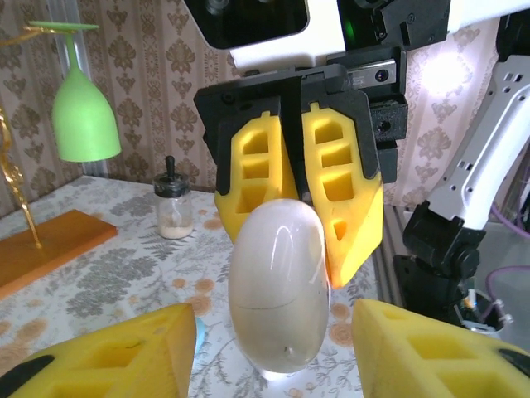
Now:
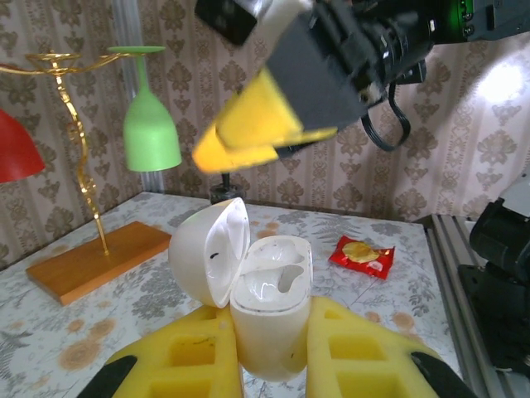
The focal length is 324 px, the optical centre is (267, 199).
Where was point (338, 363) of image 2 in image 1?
on the gripper
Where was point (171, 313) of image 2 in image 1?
[109, 311]
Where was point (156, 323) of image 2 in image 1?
[92, 322]
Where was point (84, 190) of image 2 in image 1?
[8, 179]
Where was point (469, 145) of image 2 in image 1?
[410, 140]
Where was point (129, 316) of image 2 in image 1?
[63, 315]
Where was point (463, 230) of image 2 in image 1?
[401, 219]
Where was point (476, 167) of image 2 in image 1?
[416, 160]
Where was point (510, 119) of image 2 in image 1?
[447, 117]
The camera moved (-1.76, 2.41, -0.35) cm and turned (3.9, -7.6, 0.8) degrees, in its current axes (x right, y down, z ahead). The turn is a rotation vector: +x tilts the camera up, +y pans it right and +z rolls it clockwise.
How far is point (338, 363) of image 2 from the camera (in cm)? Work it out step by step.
Same point in image 1: it moves with the camera, so can't triangulate
Depth ≈ 5.9 cm
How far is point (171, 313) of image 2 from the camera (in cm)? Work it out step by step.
Same point in image 1: (109, 311)
Lens distortion: small
Corrected for the turn = (109, 311) rotated by (-3.9, 7.6, -0.8) degrees = (158, 331)
Parallax in y = 331 − 313 = 18 px
Pixels from centre = 331 − 199 = 132 px
Depth = (focal length × move down − pixels from centre × move ahead) / parallax = (324 × 2.41 − 132 × (-0.35)) / 18 = (780.84 − (-46.2)) / 18 = 827.04 / 18 = 45.9 cm
